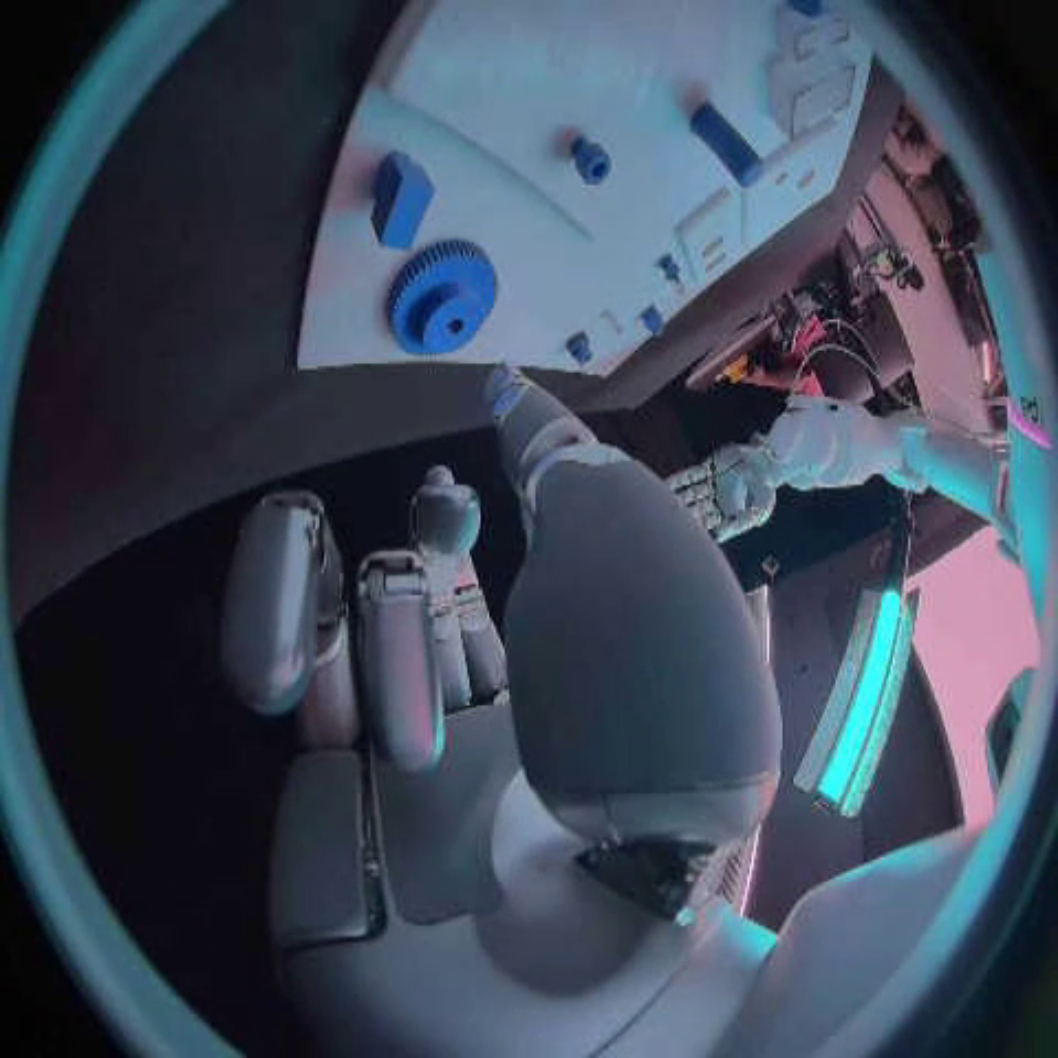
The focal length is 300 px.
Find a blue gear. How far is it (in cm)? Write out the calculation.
Location: (446, 292)
Opposite edges: (441, 243), (441, 353)
Apparent size = 353 − 243 = 110 px
Actual size ≈ 4.8 cm
Distance from the camera = focal length × actual size ÷ apparent size = 300 × 4.8 ÷ 110 = 13.1 cm
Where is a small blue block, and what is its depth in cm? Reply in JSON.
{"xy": [391, 210], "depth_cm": 6.9}
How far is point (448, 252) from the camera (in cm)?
11.5
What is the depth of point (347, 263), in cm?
9.6
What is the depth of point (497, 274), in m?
0.148
